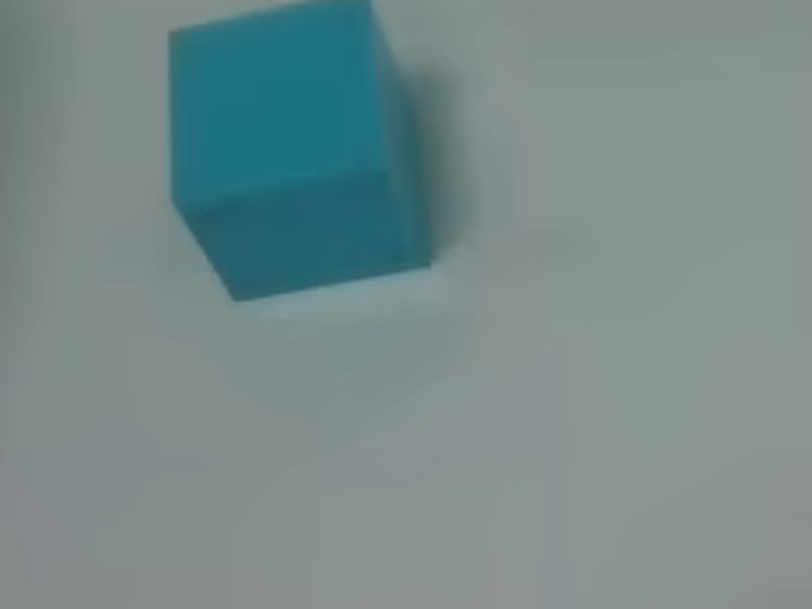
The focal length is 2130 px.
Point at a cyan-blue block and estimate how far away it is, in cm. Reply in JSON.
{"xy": [299, 183], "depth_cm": 36.3}
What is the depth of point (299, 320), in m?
0.395
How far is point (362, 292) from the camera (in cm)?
39.5
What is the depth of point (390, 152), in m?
0.368
